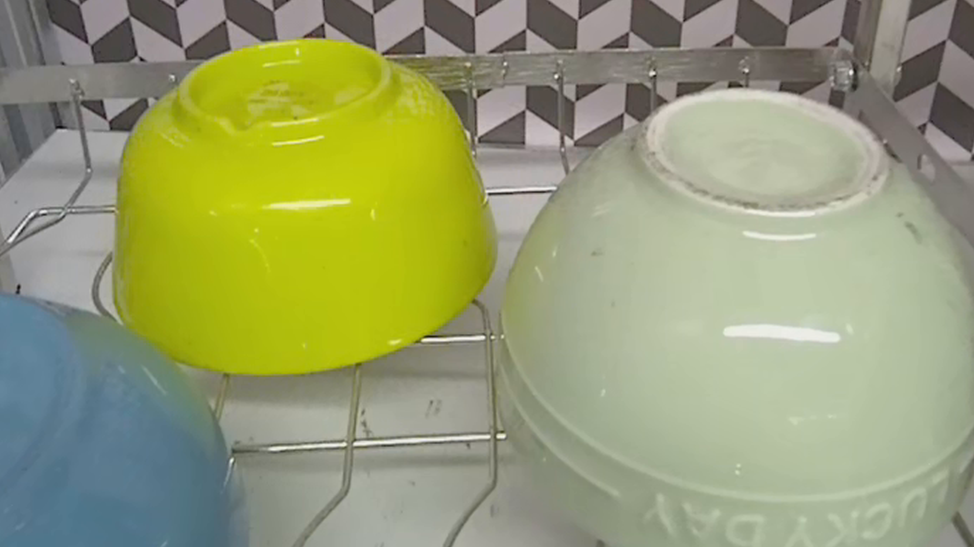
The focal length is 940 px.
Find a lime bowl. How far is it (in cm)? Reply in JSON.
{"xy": [305, 244], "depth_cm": 25.5}
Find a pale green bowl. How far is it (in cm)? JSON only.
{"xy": [740, 320], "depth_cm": 19.2}
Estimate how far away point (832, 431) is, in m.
0.188
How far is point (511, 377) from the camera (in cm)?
23.4
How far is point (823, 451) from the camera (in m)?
0.188
